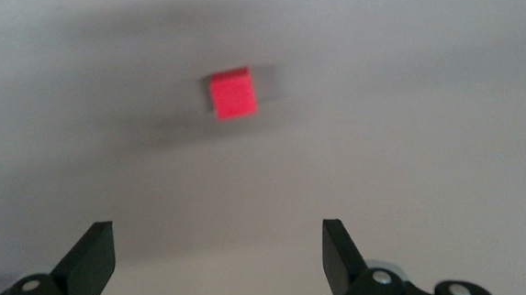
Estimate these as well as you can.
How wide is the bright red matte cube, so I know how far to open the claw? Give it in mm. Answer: 38 mm
